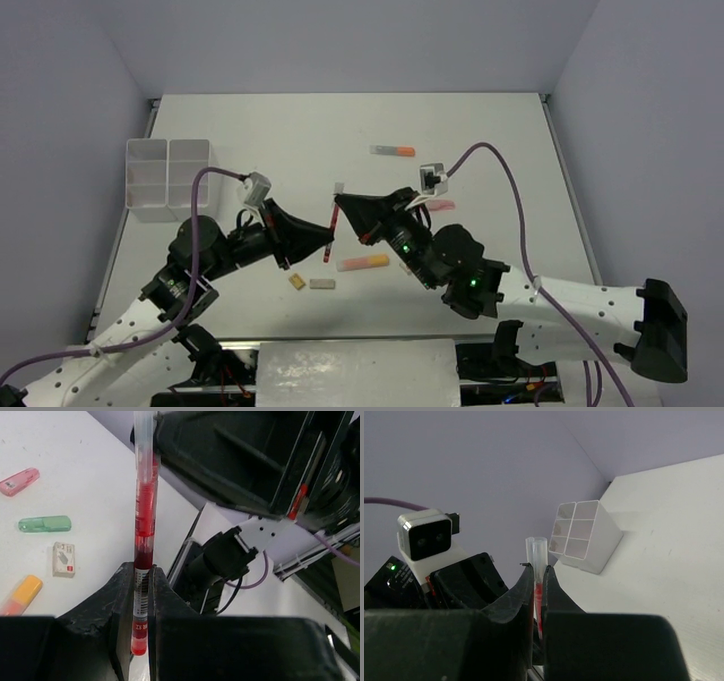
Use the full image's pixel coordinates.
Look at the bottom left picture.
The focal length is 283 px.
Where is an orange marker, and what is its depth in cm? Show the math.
Pixel: (20, 595)
Edge pixels: (13, 592), (29, 604)
Size in the image = √((29 − 13)² + (604 − 592)²) = 20 px
Actual size ≈ 2.6 cm
Distance = focal length × actual size ÷ size in the image = 283 × 2.6 ÷ 20 = 36.8 cm
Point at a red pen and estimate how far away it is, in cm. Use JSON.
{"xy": [144, 509], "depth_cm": 12.4}
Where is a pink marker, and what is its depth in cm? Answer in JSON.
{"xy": [18, 481], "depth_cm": 47.2}
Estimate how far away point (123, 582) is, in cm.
11.4
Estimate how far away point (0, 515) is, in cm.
43.0
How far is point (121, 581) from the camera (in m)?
0.115
